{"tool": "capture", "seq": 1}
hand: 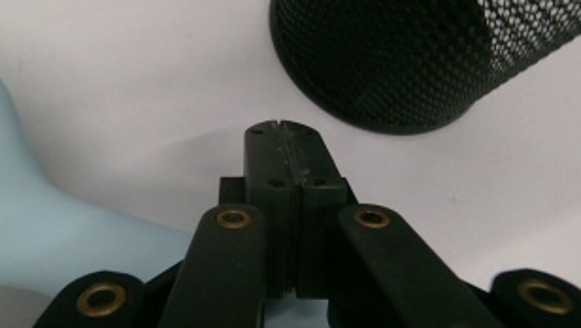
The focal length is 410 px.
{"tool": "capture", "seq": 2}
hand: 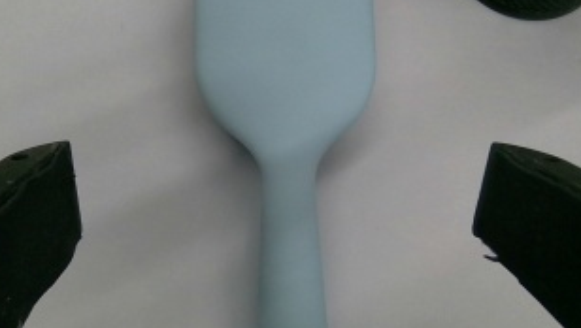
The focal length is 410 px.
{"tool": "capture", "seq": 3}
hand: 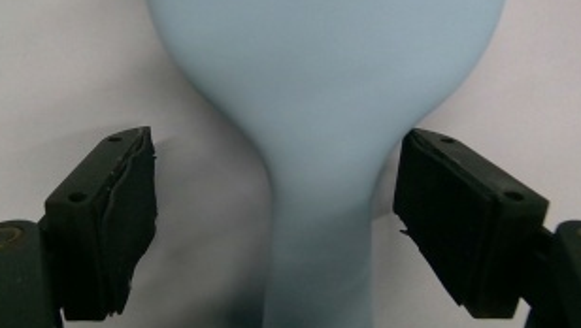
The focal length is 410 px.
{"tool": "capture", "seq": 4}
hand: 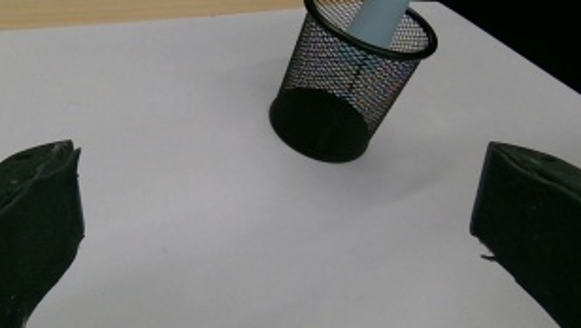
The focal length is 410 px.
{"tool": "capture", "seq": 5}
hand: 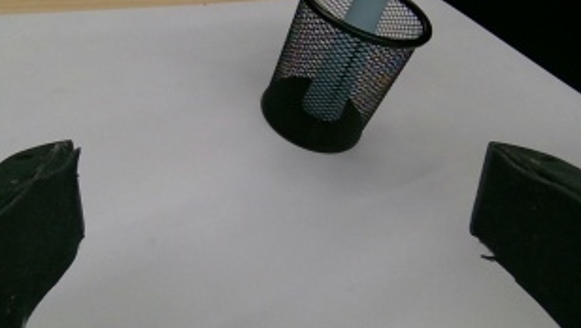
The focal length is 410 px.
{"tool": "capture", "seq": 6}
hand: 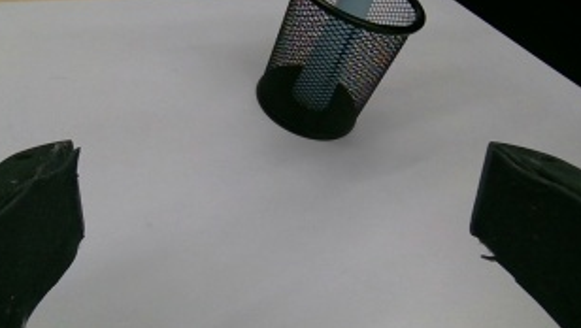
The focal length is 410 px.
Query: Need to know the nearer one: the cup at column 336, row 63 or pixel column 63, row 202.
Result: pixel column 63, row 202
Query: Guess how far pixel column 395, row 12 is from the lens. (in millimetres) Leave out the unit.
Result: 292
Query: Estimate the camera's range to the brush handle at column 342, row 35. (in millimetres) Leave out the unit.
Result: 244
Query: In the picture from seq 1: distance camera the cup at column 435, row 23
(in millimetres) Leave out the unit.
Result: 93
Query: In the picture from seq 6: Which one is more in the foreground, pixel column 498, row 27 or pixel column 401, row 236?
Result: pixel column 401, row 236
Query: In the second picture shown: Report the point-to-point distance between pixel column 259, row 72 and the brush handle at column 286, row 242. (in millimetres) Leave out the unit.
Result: 65
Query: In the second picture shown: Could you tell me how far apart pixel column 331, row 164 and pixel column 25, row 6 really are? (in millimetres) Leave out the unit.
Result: 162
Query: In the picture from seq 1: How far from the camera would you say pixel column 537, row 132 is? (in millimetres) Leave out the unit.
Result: 160
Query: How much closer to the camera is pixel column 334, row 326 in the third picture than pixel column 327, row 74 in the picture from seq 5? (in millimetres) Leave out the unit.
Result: 182
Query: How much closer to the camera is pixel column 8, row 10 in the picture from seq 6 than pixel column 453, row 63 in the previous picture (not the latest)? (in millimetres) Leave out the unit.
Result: 194
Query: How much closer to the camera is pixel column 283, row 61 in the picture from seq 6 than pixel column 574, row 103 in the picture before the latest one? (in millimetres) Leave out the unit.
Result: 233
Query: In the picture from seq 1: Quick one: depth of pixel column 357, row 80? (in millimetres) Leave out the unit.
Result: 121
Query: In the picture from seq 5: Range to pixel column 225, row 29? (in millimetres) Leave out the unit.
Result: 381
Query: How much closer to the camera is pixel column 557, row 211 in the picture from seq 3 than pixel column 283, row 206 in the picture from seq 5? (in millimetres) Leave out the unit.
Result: 137
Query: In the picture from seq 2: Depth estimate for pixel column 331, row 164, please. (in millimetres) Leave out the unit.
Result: 190
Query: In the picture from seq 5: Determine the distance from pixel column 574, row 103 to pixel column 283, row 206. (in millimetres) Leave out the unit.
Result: 432
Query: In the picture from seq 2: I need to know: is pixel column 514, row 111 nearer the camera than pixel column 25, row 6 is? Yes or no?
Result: no
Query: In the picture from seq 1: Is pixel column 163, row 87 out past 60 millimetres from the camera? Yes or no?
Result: yes
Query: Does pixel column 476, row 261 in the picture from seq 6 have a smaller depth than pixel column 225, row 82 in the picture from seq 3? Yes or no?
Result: no
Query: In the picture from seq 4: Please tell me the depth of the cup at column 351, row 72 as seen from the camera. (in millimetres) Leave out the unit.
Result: 253
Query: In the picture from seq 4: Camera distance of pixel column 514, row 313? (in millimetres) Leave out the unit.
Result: 269
